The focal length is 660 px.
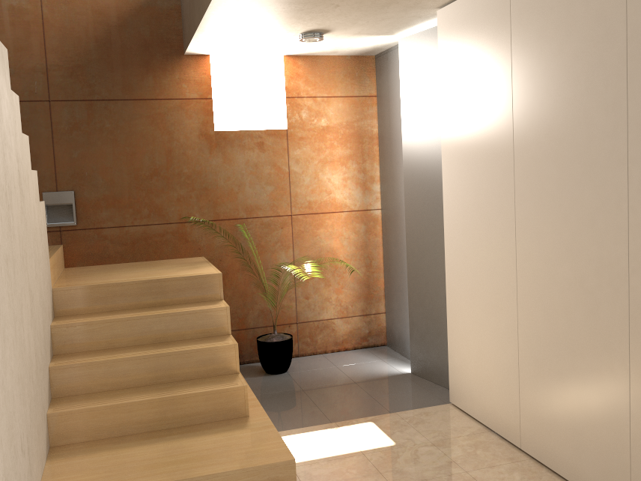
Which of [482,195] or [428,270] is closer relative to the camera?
[482,195]

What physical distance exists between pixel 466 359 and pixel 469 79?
5.47 ft

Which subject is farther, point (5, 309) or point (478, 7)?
point (478, 7)

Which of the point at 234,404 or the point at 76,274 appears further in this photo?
the point at 76,274

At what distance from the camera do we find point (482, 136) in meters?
3.66

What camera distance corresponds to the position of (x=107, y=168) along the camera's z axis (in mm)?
5099

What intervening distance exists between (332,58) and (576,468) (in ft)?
12.2

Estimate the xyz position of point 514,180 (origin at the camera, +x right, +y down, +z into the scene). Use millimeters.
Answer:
(996, -310, 3403)

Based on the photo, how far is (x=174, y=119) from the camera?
5209 mm

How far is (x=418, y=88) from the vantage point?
466 cm

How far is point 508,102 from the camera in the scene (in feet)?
11.1

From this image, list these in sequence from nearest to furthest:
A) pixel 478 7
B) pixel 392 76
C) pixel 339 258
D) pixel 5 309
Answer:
pixel 5 309 < pixel 478 7 < pixel 392 76 < pixel 339 258

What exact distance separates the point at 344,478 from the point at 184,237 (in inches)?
103

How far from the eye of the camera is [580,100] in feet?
9.40

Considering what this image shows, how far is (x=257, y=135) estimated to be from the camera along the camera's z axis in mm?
5409

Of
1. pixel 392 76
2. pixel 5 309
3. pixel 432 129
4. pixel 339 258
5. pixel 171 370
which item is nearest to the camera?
pixel 5 309

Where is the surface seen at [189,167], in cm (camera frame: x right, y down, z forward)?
(-104, -58, 528)

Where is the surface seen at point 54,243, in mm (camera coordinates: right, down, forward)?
(-2011, 25, 5035)

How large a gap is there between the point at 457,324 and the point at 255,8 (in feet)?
7.39

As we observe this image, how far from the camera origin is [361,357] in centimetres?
559

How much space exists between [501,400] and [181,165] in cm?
301

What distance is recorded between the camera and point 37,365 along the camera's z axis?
3.24 metres

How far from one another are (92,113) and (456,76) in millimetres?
2777
